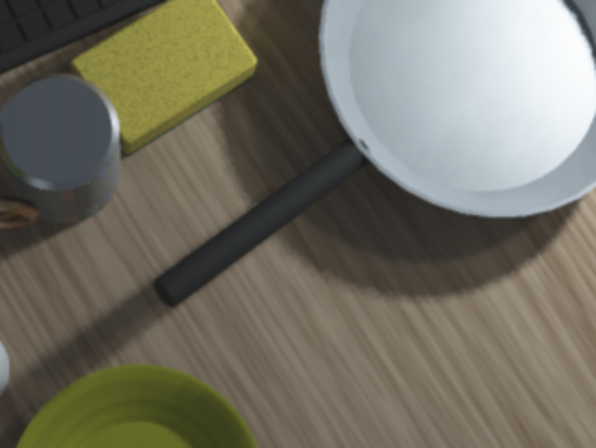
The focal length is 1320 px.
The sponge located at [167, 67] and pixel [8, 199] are 14.8 cm apart.
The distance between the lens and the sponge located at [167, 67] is 89.0 cm.
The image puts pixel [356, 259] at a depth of 92.0 cm.
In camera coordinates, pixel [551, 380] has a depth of 92.0 cm.
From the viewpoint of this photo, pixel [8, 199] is 81.6 cm away.
